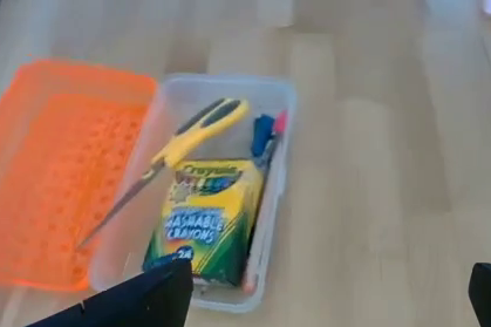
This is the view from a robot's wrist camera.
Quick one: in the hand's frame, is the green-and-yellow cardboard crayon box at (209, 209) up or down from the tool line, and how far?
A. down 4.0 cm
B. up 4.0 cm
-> A
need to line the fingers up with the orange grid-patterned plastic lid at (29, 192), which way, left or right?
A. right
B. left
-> B
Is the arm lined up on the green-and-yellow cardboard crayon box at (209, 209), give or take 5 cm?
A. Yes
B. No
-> B
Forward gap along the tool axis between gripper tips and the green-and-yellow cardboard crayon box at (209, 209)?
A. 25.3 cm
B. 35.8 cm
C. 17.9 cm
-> C
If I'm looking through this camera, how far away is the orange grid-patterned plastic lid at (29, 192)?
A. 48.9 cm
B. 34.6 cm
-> B
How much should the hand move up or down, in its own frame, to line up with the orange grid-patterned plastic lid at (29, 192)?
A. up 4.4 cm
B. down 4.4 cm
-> B
